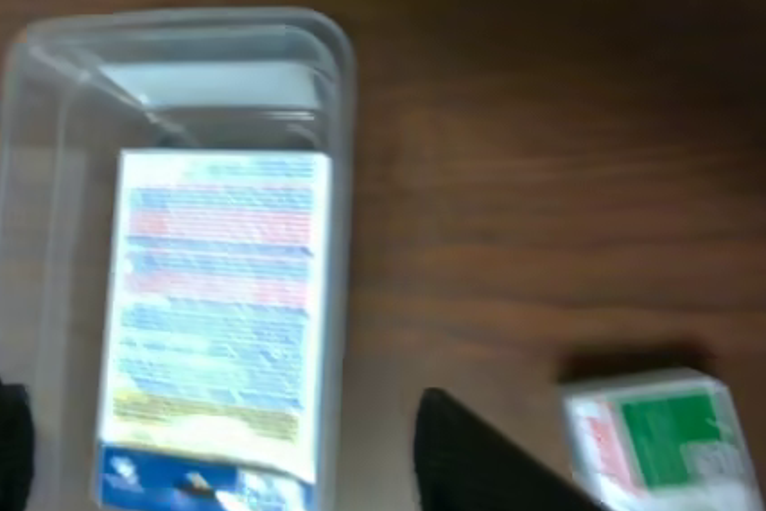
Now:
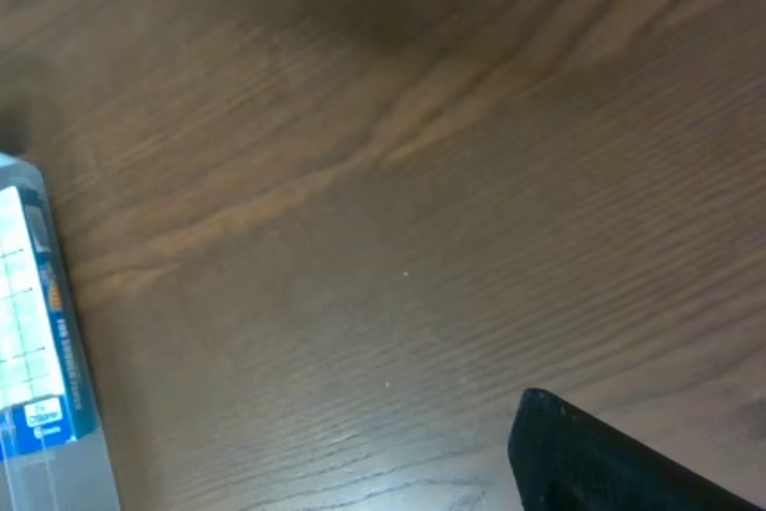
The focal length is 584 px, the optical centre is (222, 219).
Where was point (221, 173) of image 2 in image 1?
[646, 254]
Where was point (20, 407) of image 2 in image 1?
[241, 474]
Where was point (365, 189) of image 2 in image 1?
out of view
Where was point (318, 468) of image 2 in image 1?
out of view
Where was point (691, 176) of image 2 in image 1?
out of view
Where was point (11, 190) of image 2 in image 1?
[327, 160]
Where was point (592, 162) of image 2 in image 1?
out of view
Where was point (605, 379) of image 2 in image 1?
out of view
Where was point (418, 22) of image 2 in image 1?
out of view
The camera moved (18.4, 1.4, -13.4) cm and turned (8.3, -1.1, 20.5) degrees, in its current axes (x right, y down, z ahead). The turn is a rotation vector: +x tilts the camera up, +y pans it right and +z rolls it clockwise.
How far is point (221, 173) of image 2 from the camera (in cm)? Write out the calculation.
In image 1: (646, 254)
Lens distortion: small
With the camera's turn undone = (646, 254) rotated by (-8.3, 1.1, -20.5) degrees = (663, 183)
Disparity in x = 663 − 221 = 442 px
Pixels from centre = 663 − 222 = 441 px
Depth = (focal length × move right − pixels from centre × move ahead) / disparity = (584 × 18.4 − 441 × (-13.4)) / 442 = (10745.6 − (-5909.4)) / 442 = 16655 / 442 = 37.7 cm
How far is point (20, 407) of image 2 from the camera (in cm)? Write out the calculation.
In image 1: (241, 474)
Lens distortion: small
With the camera's turn undone = (241, 474) rotated by (-8.3, 1.1, -20.5) degrees = (365, 554)
Disparity in x = 365 − 20 = 345 px
Pixels from centre = 365 − 222 = 143 px
Depth = (focal length × move right − pixels from centre × move ahead) / disparity = (584 × 18.4 − 143 × (-13.4)) / 345 = (10745.6 − (-1916.2)) / 345 = 12661.8 / 345 = 36.7 cm
